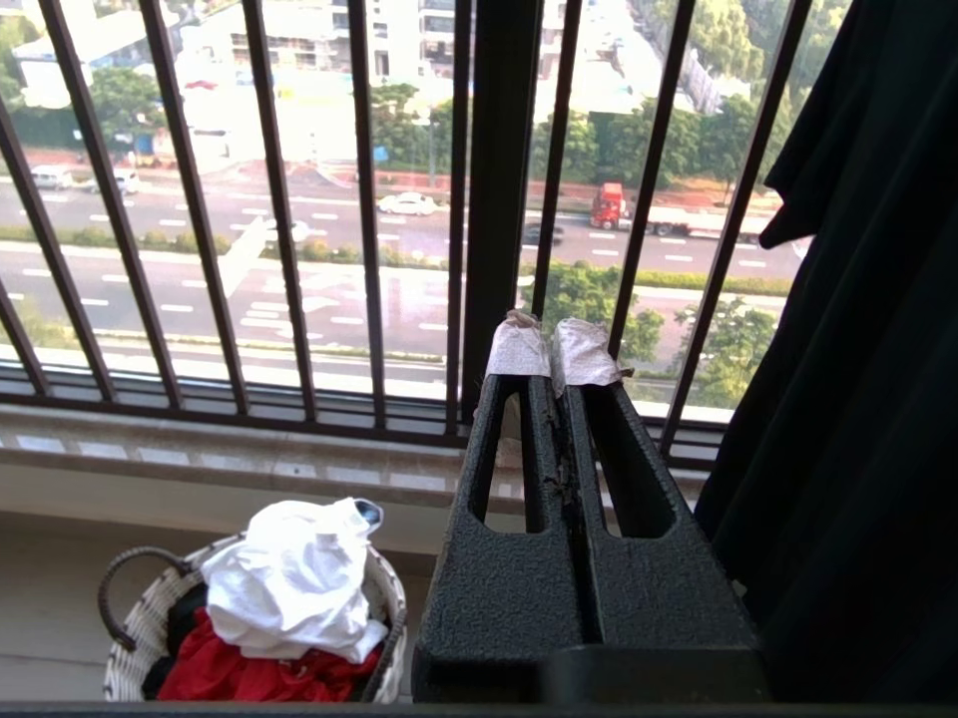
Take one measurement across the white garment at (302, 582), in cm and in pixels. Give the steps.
Real size: about 19.1 cm
Edges: (207, 586), (363, 581)
Apparent size = sqrt((363 - 207)^2 + (586 - 581)^2) = 156 px
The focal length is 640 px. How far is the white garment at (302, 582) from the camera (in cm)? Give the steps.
Distance = focal length * real size / apparent size = 640 * 19.1 / 156 = 78.4 cm
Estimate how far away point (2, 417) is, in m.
1.329
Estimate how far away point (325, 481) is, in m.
1.266
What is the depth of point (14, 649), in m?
1.193
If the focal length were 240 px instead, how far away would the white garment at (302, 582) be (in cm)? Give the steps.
Distance = focal length * real size / apparent size = 240 * 19.1 / 156 = 29.4 cm
